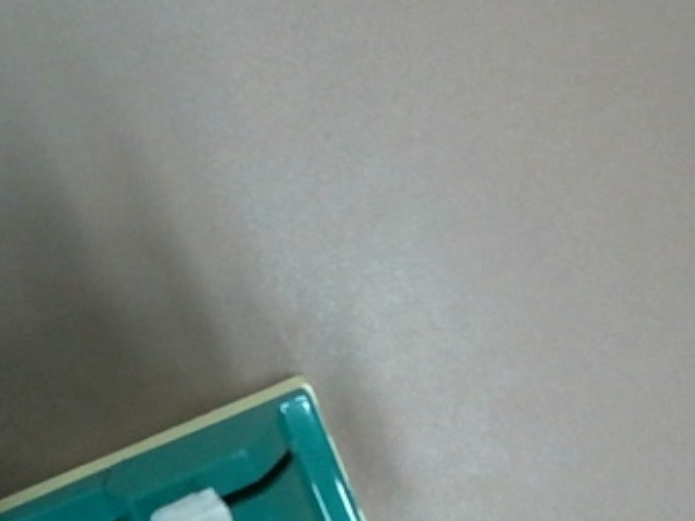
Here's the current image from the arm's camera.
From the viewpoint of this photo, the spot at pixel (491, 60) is 23.2 cm away.
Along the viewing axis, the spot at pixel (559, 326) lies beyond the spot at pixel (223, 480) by 5.9 cm.
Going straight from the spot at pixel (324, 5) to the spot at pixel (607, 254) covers 10.9 cm.
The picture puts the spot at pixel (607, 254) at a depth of 23.6 cm.
